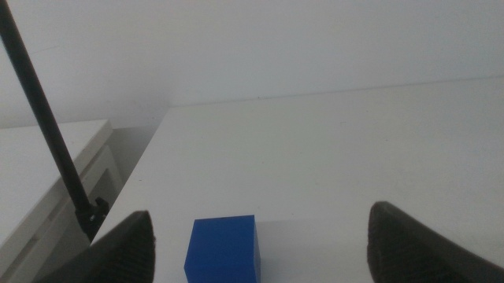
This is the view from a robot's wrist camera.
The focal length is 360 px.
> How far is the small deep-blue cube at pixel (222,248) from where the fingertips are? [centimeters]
16.0 cm
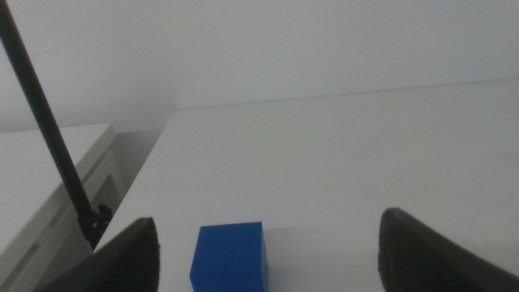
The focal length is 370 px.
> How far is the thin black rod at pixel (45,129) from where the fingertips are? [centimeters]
41.0 cm
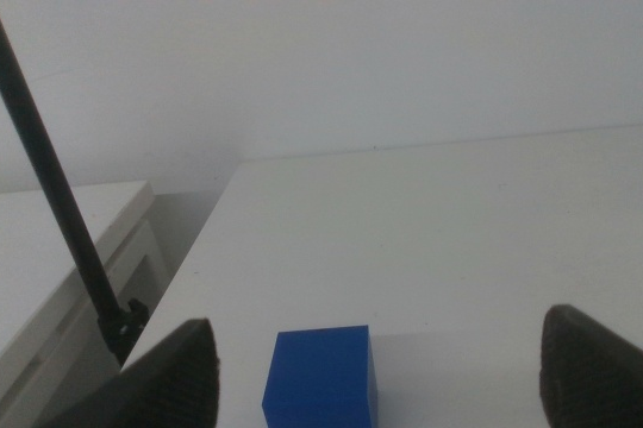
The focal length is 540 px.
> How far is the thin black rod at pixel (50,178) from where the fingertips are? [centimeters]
40.6 cm
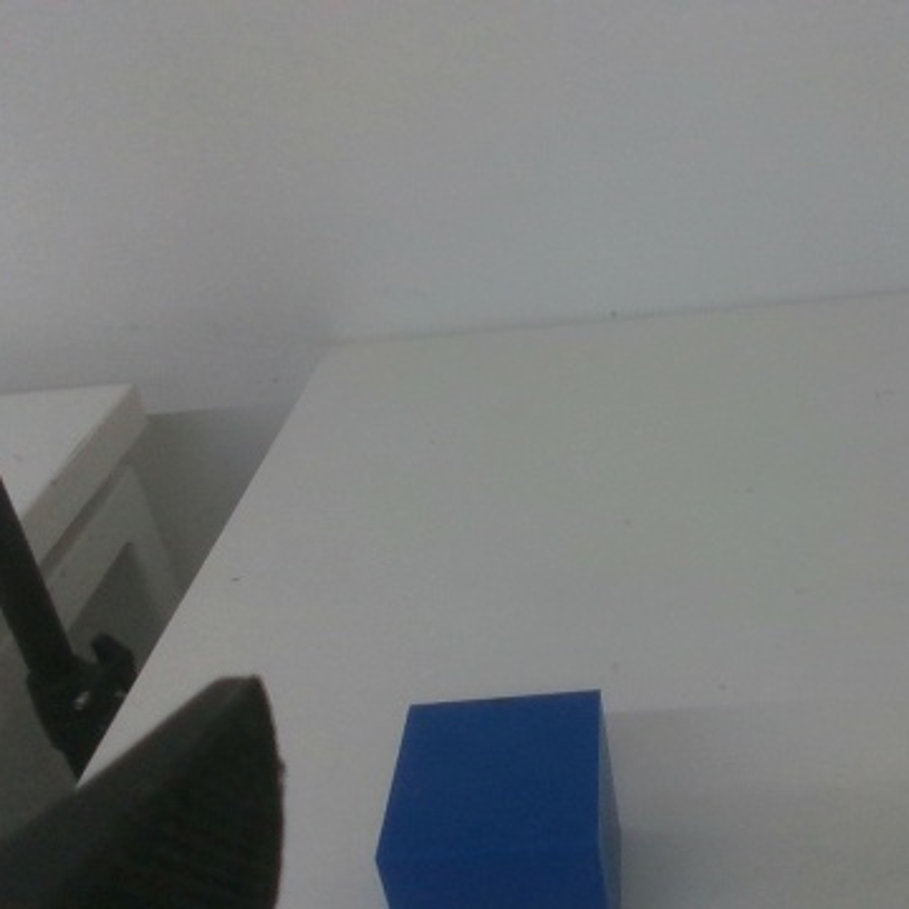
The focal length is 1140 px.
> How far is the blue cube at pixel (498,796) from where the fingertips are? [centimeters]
16.2 cm
